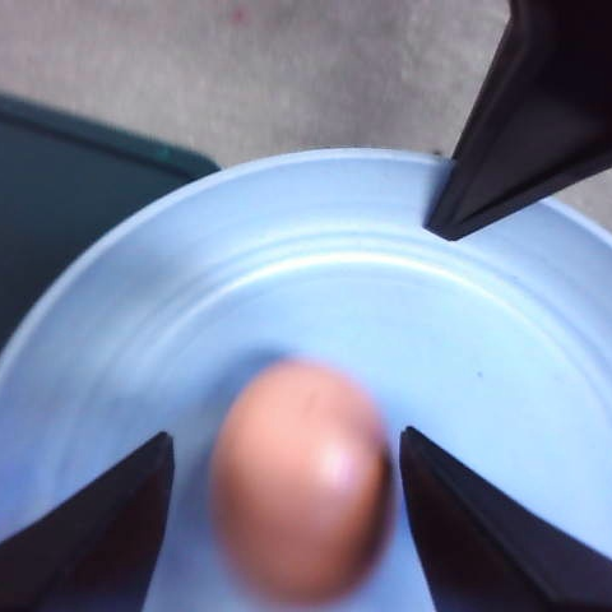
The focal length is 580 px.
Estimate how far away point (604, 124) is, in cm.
10.1
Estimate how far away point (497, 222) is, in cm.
15.5
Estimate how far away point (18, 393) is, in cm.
13.3
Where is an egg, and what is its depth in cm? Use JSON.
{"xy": [298, 478], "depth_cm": 11.2}
